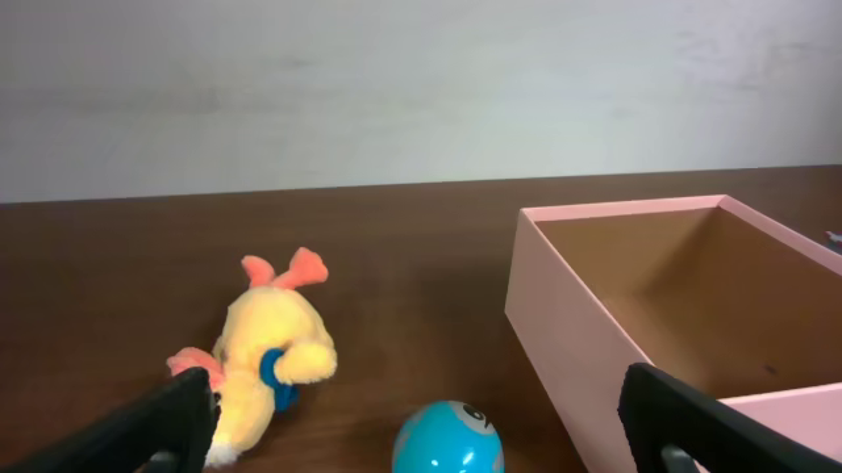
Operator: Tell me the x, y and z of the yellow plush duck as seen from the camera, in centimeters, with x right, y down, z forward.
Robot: (-9.4, 7.0, 26.7)
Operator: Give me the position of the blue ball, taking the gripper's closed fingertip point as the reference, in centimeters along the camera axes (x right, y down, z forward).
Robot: (1.3, 6.5, 11.2)
